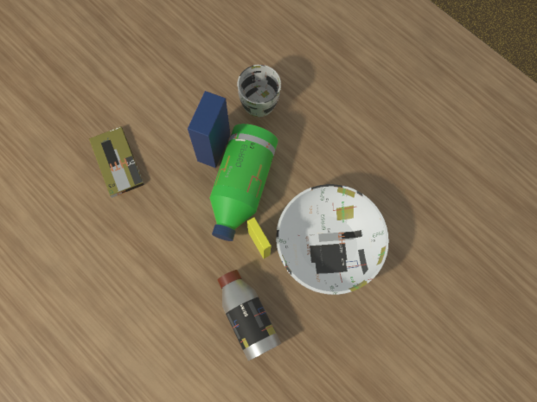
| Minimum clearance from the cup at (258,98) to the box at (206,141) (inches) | 1.5 |
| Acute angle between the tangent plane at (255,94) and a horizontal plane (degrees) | 0 |
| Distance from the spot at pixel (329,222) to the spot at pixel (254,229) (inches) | 4.9 |
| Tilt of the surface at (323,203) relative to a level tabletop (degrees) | 42 |
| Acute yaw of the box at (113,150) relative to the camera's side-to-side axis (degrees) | 67 |
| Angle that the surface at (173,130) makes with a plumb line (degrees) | 90 |
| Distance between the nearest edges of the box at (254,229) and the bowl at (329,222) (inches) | 0.3 |
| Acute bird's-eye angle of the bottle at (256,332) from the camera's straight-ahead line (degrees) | 30 |
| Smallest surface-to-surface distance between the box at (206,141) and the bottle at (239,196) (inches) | 0.3 |
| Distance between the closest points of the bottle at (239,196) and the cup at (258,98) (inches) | 1.4 |
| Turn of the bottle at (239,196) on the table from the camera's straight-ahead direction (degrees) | 13 |
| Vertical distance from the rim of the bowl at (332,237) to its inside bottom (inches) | 1.7 |
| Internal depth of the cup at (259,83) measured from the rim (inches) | 2.1 |
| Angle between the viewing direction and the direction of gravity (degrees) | 16 |
